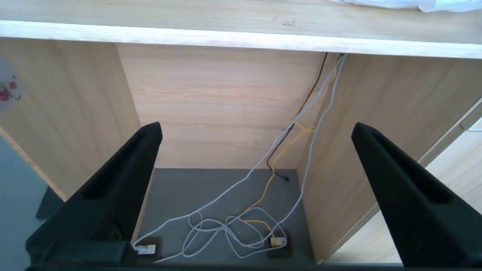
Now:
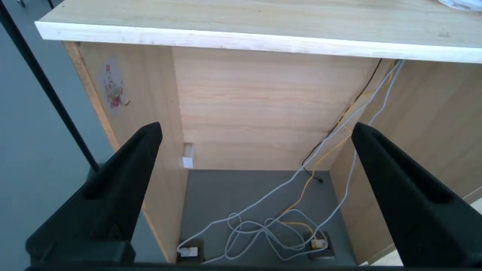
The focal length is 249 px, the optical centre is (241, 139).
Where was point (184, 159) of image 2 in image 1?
hidden
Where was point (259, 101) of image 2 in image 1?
[212, 98]
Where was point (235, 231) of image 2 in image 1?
[194, 229]
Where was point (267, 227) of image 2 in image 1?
[227, 225]
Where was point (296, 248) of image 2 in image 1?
[254, 245]
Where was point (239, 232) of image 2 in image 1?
[199, 230]
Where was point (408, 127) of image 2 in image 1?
[350, 122]
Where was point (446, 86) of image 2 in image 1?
[377, 80]
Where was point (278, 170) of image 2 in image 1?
[244, 168]
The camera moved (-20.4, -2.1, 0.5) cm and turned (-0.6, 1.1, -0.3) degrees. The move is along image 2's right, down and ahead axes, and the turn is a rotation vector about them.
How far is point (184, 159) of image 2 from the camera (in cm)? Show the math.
Match in image 1: hidden, so can't triangulate
Estimated depth ~ 110.7 cm
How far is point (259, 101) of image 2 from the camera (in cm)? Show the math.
Match in image 1: (212, 98)
Lens distortion: small
Without the rotation = (212, 98) rotated by (0.6, -1.1, 0.3) degrees = (207, 95)
Shift in x = 207 - 259 = -52 px
Pixels from centre = 207 - 241 = -34 px
Depth = (focal length * move right - pixels from centre * move ahead) / shift = (249 * (-20.4) - (-34) * 0.5) / (-52) = (-5079.6 - (-17)) / (-52) = -5062.6 / (-52) = 97.4 cm
